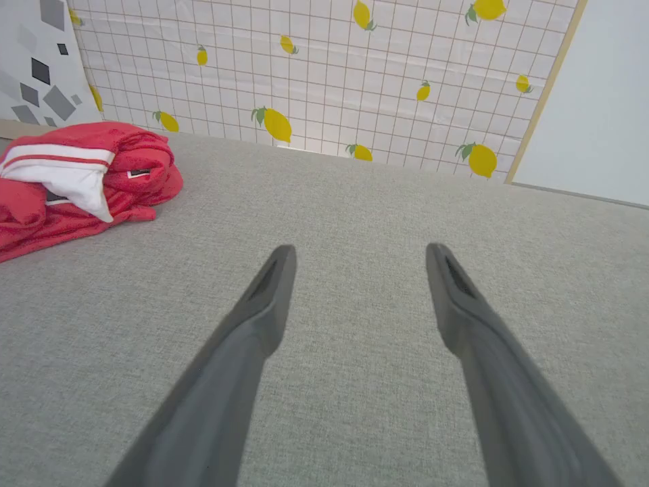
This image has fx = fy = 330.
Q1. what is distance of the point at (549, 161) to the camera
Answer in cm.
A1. 101.1 cm

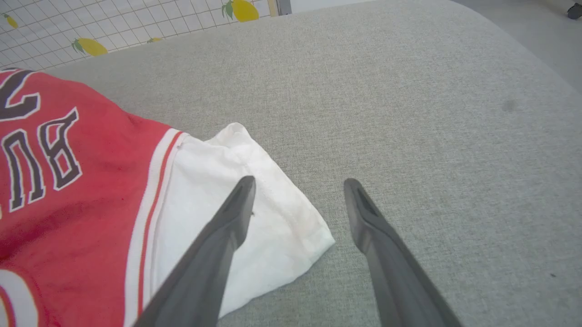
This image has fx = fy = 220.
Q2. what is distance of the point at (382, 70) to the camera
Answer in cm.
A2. 21.9 cm

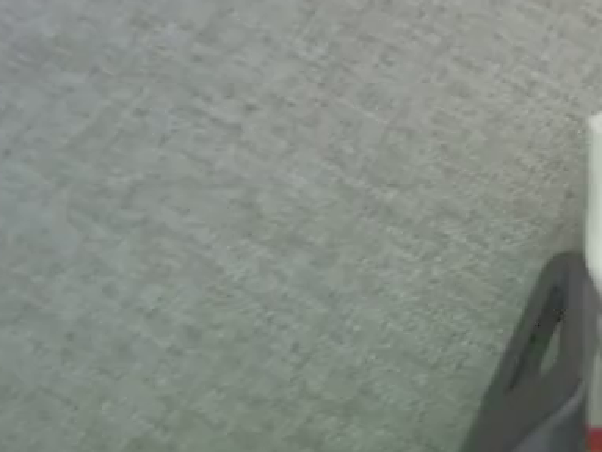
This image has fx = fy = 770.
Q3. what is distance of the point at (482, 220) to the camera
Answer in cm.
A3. 11.2 cm

